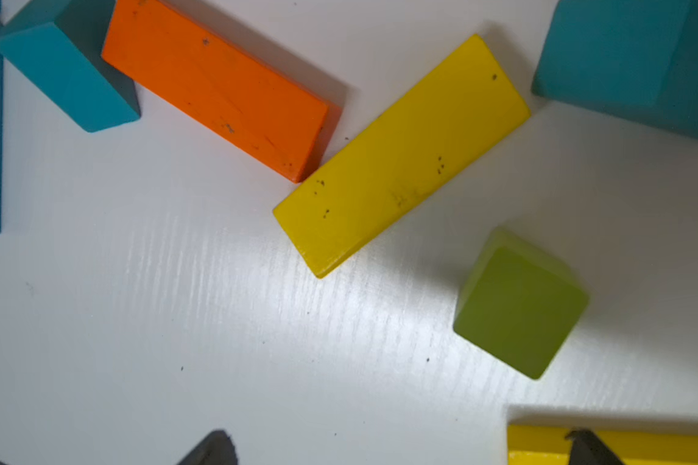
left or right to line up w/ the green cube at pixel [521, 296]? right
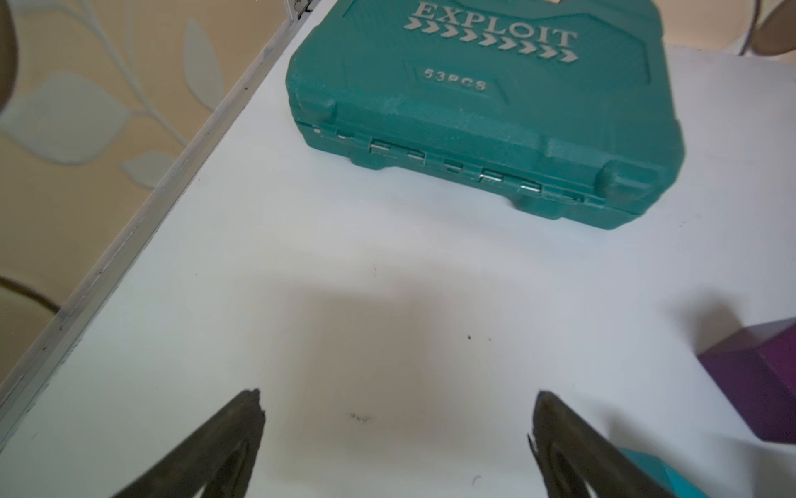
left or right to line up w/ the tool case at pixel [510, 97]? right
